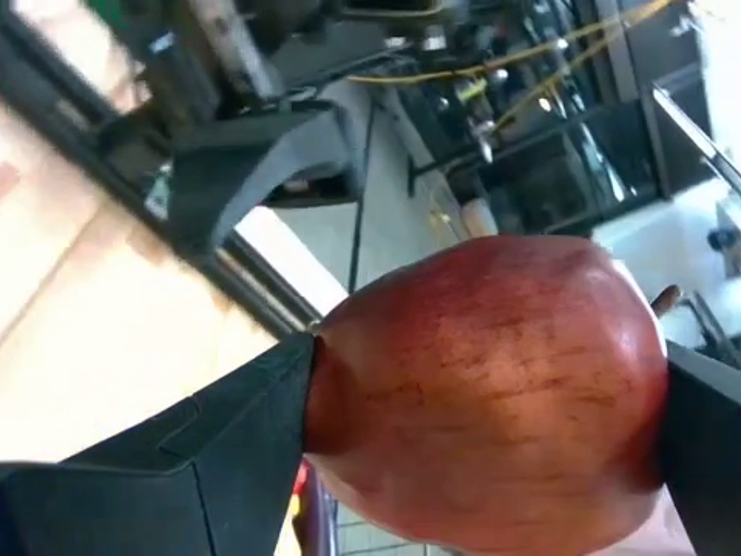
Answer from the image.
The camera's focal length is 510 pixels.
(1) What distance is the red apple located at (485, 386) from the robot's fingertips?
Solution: around 0.025 m
